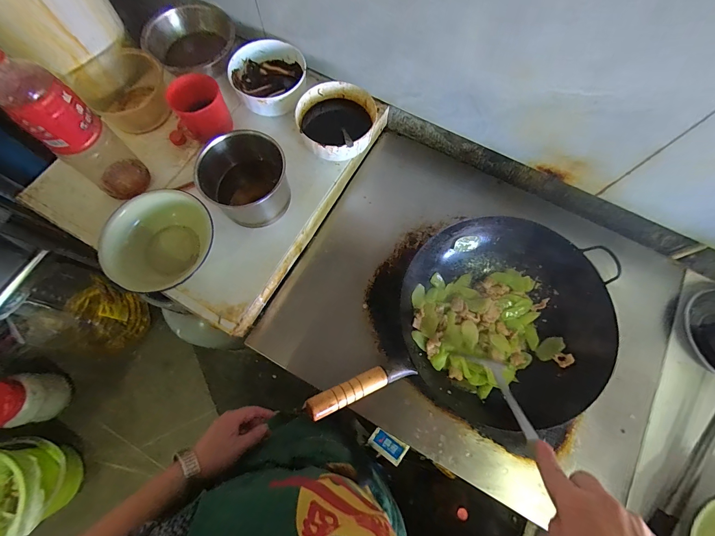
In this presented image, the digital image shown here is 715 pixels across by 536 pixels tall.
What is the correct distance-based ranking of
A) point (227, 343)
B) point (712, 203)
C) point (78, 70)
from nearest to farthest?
point (712, 203) → point (78, 70) → point (227, 343)

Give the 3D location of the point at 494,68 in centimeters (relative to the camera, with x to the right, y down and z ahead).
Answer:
(24.0, -34.8, 54.7)

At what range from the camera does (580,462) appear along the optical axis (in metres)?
0.57

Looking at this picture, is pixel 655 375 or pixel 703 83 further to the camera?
pixel 655 375

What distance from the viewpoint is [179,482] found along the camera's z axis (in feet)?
1.34

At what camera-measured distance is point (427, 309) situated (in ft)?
1.99

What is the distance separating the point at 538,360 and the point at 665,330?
311 millimetres

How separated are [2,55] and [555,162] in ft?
3.03

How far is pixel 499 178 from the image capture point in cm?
79.2

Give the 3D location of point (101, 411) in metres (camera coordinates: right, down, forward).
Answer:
(-1.168, 0.657, 1.431)

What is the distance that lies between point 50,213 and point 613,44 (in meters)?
1.15

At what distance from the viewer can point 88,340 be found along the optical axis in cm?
126.5

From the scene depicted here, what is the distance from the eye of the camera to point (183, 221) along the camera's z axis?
0.64 m

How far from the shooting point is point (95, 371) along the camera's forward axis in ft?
4.63

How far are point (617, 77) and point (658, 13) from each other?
0.262 ft

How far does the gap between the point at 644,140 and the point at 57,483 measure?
75.22 inches

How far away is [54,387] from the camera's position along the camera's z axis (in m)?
1.26

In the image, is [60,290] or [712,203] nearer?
[712,203]

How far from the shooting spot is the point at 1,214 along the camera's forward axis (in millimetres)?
728

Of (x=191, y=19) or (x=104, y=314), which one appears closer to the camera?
(x=191, y=19)

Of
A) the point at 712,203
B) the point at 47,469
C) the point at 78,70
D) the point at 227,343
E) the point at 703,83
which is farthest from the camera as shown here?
the point at 47,469

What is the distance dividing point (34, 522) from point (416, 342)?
57.61 inches

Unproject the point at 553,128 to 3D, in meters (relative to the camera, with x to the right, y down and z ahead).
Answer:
(0.361, -0.258, 0.578)
